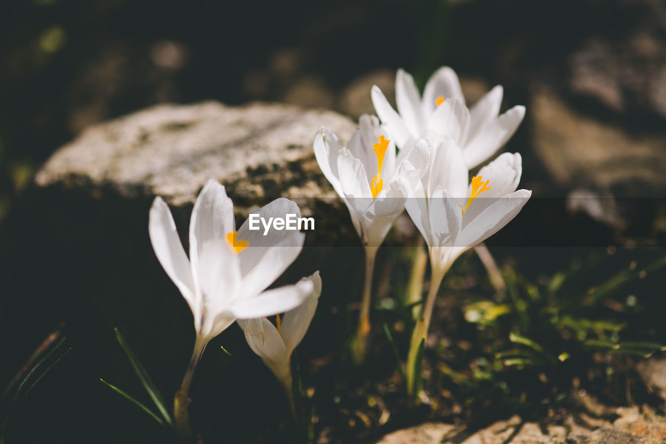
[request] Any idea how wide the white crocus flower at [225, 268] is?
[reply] 46 millimeters
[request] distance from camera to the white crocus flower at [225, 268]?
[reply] 138 millimeters
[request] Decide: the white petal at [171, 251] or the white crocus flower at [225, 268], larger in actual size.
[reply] the white crocus flower
